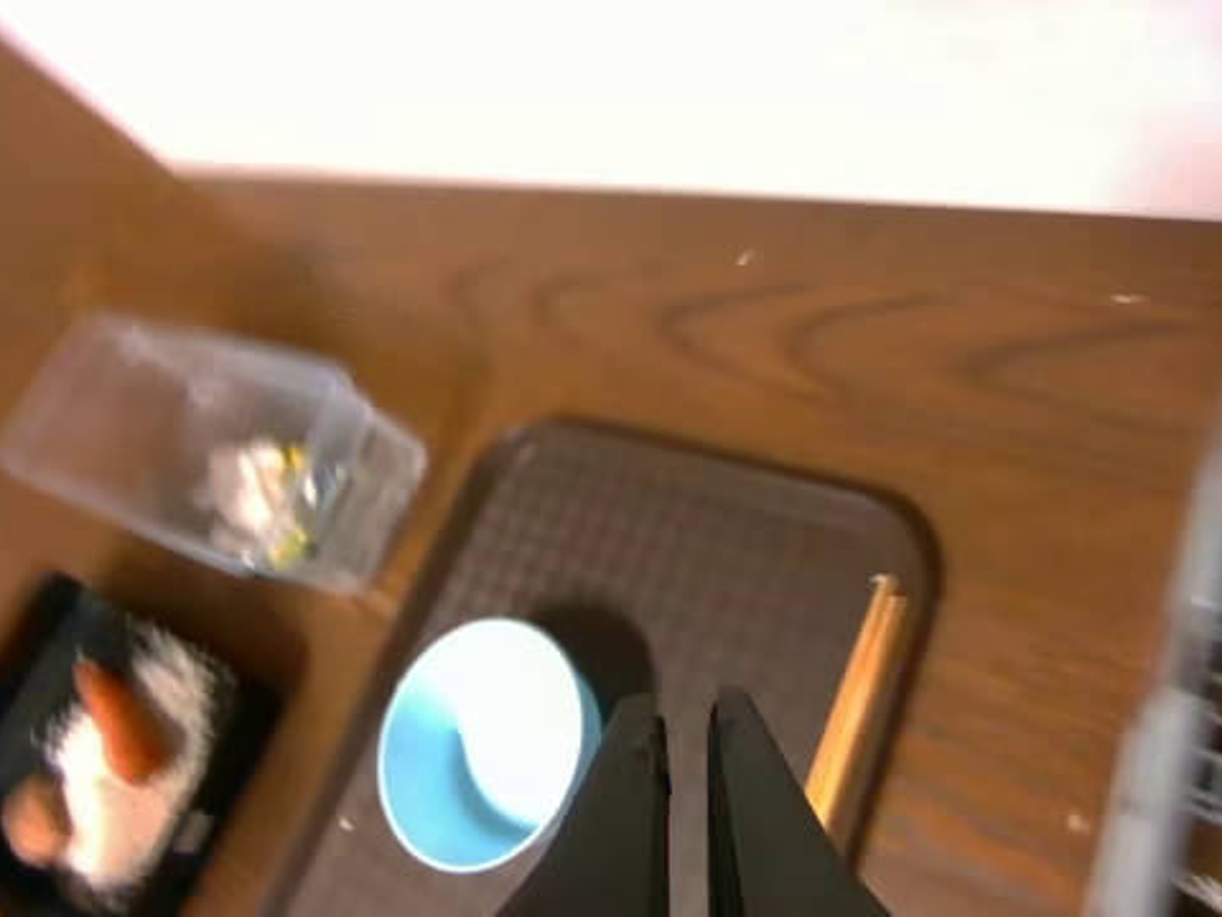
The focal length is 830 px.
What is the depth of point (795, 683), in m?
0.410
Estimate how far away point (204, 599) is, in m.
0.598
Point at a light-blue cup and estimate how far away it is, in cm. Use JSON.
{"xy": [490, 729], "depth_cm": 45.8}
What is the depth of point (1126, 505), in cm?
38.6
